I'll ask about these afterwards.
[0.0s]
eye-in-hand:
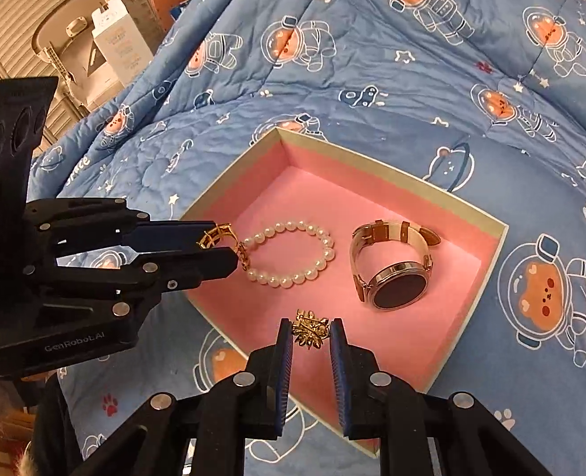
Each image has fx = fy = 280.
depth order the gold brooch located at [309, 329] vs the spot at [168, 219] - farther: The spot at [168, 219].
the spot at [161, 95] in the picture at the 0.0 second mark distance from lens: 40.3 centimetres.
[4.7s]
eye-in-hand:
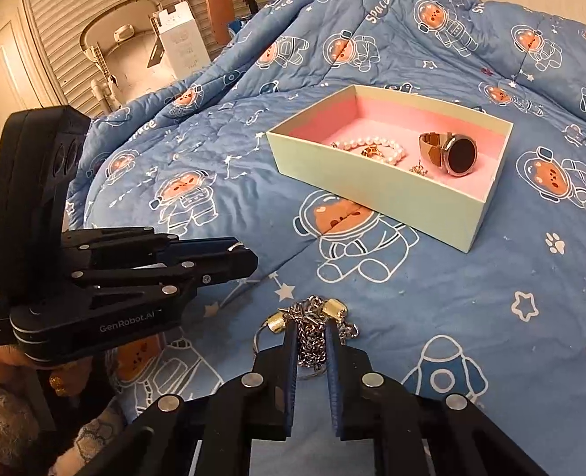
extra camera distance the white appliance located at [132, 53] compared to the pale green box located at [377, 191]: 86.6 centimetres.
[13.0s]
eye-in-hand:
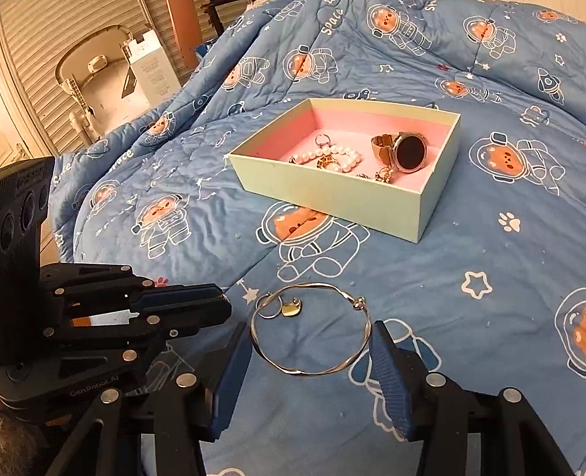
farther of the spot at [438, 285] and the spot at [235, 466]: The spot at [438, 285].
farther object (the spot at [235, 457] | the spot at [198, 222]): The spot at [198, 222].
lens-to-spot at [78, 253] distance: 35.3 centimetres.
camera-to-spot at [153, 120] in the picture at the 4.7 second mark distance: 47.8 centimetres.
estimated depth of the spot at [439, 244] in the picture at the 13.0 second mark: 17.7 centimetres.
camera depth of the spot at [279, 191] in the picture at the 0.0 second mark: 24.6 centimetres.
